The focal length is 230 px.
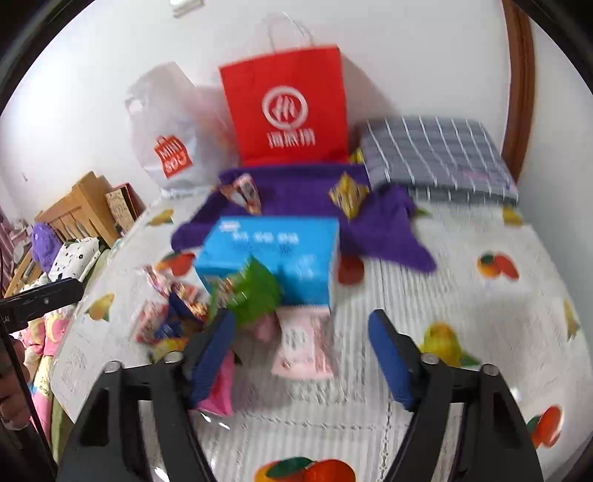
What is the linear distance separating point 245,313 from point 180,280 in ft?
0.546

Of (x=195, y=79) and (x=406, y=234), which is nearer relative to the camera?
(x=406, y=234)

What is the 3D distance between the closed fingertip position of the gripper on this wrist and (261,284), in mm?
80

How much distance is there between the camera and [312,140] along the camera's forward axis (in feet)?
1.338

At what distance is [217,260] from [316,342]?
133 millimetres

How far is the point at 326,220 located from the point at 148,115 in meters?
0.429

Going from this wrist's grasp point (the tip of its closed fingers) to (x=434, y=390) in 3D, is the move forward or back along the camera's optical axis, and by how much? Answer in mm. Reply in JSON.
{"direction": "back", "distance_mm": 76}

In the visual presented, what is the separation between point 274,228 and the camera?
25.5 centimetres

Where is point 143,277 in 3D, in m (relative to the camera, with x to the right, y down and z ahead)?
(-0.264, 0.041, 0.317)

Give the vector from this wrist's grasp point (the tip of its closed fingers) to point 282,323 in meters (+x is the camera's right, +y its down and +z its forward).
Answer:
(-0.019, 0.032, 0.086)

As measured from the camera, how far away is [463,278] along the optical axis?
9.27 inches

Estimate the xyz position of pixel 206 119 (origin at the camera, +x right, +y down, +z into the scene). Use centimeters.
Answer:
(-20.2, -28.3, 39.8)

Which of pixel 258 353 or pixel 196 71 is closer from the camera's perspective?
pixel 258 353

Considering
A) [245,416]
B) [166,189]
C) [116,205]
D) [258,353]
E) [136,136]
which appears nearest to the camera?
[245,416]

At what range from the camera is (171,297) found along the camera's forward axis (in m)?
0.211

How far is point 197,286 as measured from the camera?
0.289 m

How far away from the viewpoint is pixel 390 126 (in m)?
0.430

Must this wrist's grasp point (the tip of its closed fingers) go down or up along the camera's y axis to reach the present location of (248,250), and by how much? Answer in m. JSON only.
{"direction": "up", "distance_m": 0.038}

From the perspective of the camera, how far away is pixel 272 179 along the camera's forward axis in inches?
17.93

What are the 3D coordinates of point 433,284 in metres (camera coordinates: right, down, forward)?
(0.158, 0.038, 0.240)

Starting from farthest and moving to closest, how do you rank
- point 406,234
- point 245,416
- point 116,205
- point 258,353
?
1. point 116,205
2. point 406,234
3. point 258,353
4. point 245,416

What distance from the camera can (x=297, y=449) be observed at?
13.9cm

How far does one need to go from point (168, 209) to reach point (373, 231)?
1.498 ft

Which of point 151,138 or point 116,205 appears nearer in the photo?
point 151,138

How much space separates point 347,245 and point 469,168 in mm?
332

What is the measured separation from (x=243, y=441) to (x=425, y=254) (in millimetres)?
284

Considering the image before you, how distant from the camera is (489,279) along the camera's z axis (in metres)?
0.223
